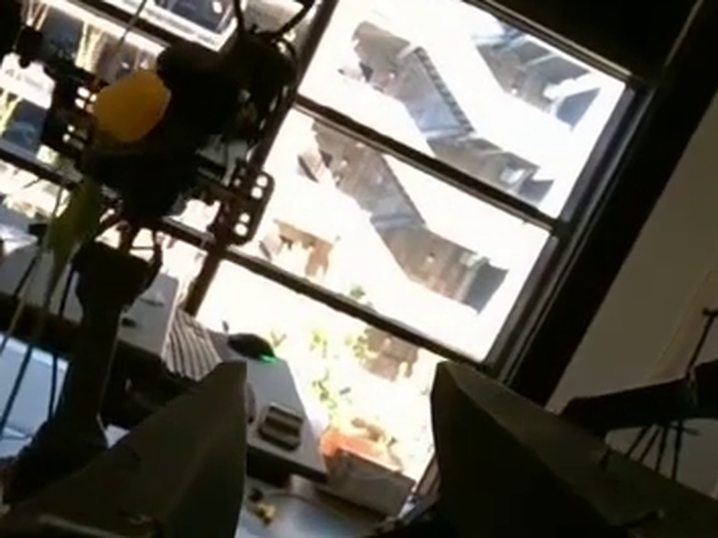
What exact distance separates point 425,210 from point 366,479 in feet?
4.880

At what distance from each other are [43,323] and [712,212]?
3404 millimetres

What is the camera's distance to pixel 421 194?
11.842 feet

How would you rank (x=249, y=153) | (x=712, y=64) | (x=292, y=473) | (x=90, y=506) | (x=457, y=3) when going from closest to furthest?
1. (x=90, y=506)
2. (x=249, y=153)
3. (x=712, y=64)
4. (x=292, y=473)
5. (x=457, y=3)

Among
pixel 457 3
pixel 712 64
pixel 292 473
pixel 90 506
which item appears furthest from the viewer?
pixel 457 3

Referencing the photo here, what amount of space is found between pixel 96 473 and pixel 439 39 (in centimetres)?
364.2

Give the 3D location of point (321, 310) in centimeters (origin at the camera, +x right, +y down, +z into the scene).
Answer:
(-21.4, 22.6, 358.1)

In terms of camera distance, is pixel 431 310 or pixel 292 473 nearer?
pixel 292 473

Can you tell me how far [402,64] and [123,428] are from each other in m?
2.869

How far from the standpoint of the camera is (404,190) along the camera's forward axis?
3.589 m

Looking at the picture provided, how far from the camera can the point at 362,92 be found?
346.1 cm

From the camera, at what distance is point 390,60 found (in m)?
3.457

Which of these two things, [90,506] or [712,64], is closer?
[90,506]

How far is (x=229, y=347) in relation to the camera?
1456 mm

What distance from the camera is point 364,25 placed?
3.402 metres

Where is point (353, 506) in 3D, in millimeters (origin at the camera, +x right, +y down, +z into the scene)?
(-35, 1256, 3492)

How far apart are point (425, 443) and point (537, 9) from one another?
92.89 inches

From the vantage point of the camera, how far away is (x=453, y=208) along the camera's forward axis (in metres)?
3.654

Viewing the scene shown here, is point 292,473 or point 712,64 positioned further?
point 292,473

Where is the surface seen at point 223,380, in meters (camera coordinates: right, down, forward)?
(-0.020, 0.016, 0.095)

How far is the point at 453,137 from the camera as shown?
141.17 inches

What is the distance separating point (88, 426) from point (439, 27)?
10.651ft

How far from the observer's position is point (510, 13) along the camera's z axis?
134.17 inches
